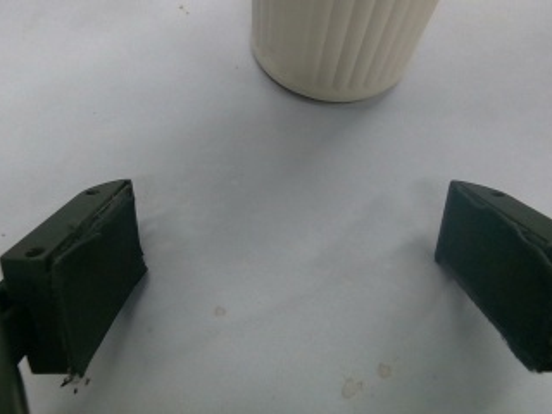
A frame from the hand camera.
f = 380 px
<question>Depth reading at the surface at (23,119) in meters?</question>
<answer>It's about 0.118 m away.</answer>
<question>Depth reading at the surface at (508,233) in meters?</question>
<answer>It's about 0.073 m away.</answer>
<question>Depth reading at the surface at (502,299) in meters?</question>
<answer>It's about 0.075 m away.</answer>
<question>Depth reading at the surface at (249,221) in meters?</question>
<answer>It's about 0.108 m away.</answer>
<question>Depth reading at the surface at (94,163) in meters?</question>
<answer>It's about 0.113 m away.</answer>
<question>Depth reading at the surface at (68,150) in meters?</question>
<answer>It's about 0.114 m away.</answer>
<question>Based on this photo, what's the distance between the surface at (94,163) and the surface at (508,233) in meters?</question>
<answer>They're about 0.109 m apart.</answer>
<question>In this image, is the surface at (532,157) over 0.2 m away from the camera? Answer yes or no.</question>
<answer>No</answer>
